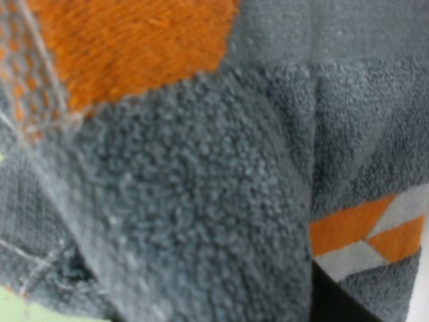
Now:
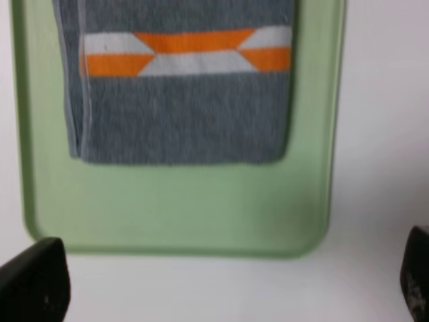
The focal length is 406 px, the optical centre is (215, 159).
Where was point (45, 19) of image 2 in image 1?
out of view
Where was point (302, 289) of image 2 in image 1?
out of view
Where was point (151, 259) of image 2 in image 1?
out of view
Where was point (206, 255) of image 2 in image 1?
out of view
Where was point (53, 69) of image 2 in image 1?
out of view
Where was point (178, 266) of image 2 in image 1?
out of view
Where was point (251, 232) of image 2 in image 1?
out of view
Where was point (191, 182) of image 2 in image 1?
out of view
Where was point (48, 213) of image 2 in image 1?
out of view
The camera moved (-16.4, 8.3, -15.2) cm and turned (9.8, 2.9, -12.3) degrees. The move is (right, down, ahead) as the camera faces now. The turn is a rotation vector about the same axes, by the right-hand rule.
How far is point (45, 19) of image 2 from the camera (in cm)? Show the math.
In image 1: out of view, so can't triangulate
Depth by eye: about 34.7 cm
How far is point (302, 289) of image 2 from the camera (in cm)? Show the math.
In image 1: out of view, so can't triangulate
Depth by eye: about 37.7 cm
